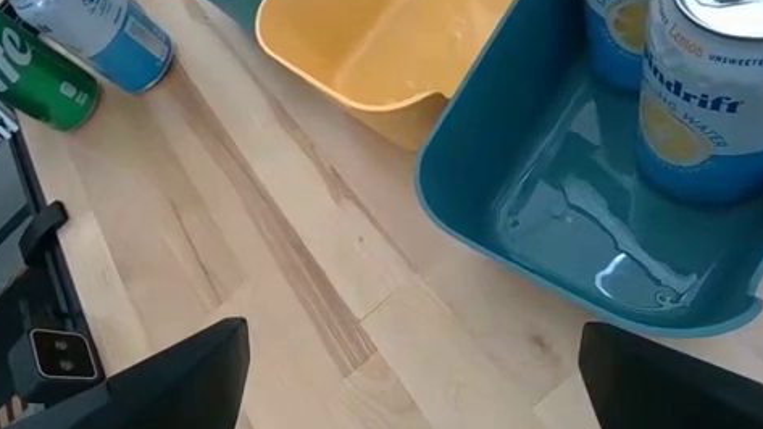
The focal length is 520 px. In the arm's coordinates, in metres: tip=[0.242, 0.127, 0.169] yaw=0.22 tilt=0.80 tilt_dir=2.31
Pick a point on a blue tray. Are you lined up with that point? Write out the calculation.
Blue tray: pixel (534, 192)
Where the gripper would land if lowered vertically: (551, 381)
Offset right in the image ≈ 0.002 m
Offset up in the image ≈ 0.102 m
Image right, in the arm's axes = (cos(yaw), sin(yaw)) = (cos(0.22), sin(0.22)) = (0.976, 0.218)
Image up, in the arm's axes = (-sin(yaw), cos(yaw)) = (-0.218, 0.976)
Move = offset right × image right + offset up × image up = 0.002 × (0.976, 0.218) + 0.102 × (-0.218, 0.976) = (-0.020, 0.100) m
New position = tip + move = (0.242, 0.127) + (-0.020, 0.100) = (0.222, 0.227) m
Distance to move = √((-0.020)² + 0.100²) = 0.102 m
Lined up (within 0.02 m)? 0.102 ≥ 0.02, so no
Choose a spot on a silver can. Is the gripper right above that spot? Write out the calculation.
Silver can: pixel (68, 0)
Where the gripper would land if lowered vertically: (551, 381)
Offset right in the image ≈ -0.297 m
Offset up in the image ≈ 0.274 m
Image right, in the arm's axes = (cos(yaw), sin(yaw)) = (cos(0.22), sin(0.22)) = (0.976, 0.218)
Image up, in the arm's axes = (-sin(yaw), cos(yaw)) = (-0.218, 0.976)
Move = offset right × image right + offset up × image up = -0.297 × (0.976, 0.218) + 0.274 × (-0.218, 0.976) = (-0.350, 0.203) m
New position = tip + move = (0.242, 0.127) + (-0.350, 0.203) = (-0.108, 0.330) m
Distance to move = √((-0.350)² + 0.203²) = 0.405 m
Lined up (within 0.02 m)? 0.405 ≥ 0.02, so no
